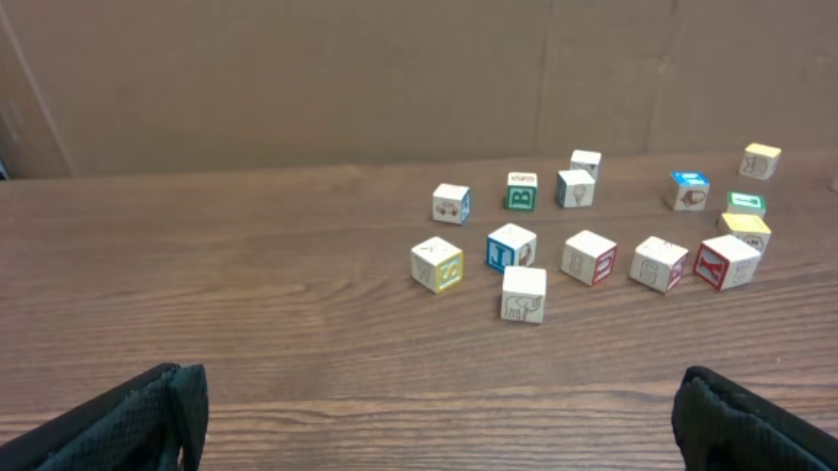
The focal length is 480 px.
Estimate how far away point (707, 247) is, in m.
0.38
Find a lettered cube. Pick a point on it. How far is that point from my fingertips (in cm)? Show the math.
Where the fingertips would meet: at (418, 391), depth ≈ 9.5 cm
Lettered cube: at (659, 260), depth ≈ 36.5 cm
Forward = object depth - fingertip depth = 36.5 - 9.5 = 27.0 cm
Right of the fingertips ≈ 18.4 cm
Down from the fingertips ≈ -0.6 cm
Straight-line distance = sqrt(forward^2 + right^2 + down^2) = sqrt(27.0^2 + 18.4^2 + (-0.6)^2) = 32.7 cm
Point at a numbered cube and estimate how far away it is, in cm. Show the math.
Pixel: (436, 254)
Edges: (413, 276), (461, 252)
Span in pixels = sqrt((461 - 413)^2 + (276 - 252)^2) = 54 px
Real span ≈ 4.5 cm
Distance from the camera = focal length * real span / span in pixels = 480 * 4.5 / 54 = 40.0 cm
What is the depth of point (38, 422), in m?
0.29
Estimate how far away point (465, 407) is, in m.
0.29
